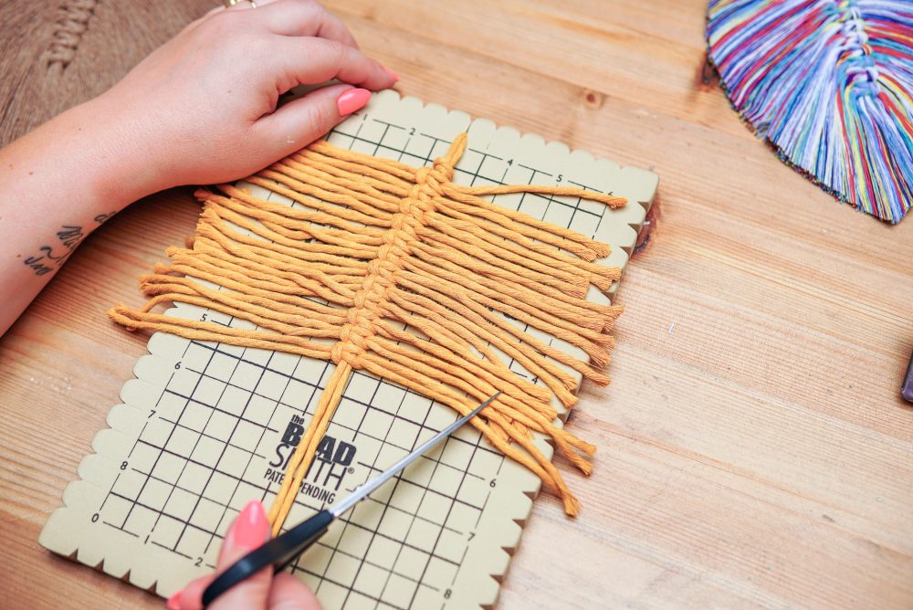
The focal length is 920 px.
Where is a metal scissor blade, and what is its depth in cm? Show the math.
Location: (404, 462)
Edge pixels: (333, 513), (499, 393)
Apparent size = √((499 − 333)² + (513 − 393)²) = 205 px
Actual size ≈ 8.6 cm
Distance from the camera = focal length × actual size / apparent size = 920 × 8.6 / 205 = 38.6 cm
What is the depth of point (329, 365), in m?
0.418
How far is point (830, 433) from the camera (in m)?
0.419
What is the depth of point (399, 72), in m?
0.491
